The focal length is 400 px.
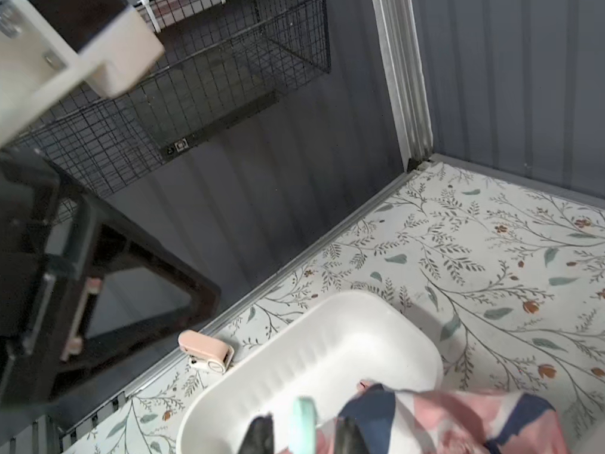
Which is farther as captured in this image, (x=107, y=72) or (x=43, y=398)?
(x=107, y=72)

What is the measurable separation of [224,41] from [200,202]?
0.21 m

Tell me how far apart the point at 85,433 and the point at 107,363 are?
48.1 cm

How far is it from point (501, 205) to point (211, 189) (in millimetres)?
422

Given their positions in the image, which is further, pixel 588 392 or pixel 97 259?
pixel 588 392

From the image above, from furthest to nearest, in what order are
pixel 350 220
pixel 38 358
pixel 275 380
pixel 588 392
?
pixel 350 220 → pixel 275 380 → pixel 588 392 → pixel 38 358

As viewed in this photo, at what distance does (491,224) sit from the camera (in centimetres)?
55.7

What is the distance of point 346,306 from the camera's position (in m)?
0.45

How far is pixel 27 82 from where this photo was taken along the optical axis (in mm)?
141

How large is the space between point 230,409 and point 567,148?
0.54 metres

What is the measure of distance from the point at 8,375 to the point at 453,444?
0.19 m

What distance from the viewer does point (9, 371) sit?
0.12 m

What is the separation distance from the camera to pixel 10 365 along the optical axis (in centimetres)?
12.5

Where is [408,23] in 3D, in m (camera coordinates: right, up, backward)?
(0.174, 0.314, -0.648)

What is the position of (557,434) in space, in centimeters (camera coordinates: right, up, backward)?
(13.1, -9.9, -20.7)

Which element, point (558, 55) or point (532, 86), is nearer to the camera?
point (558, 55)

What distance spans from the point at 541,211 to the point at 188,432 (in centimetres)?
50.4

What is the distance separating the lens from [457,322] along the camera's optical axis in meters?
0.46

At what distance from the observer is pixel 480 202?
59.8 centimetres

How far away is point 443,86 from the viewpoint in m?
0.67

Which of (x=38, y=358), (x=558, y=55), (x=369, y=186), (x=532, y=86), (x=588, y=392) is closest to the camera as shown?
(x=38, y=358)

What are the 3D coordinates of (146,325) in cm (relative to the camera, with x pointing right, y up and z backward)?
(-6.4, -3.8, -16.8)

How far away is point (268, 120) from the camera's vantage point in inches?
23.61
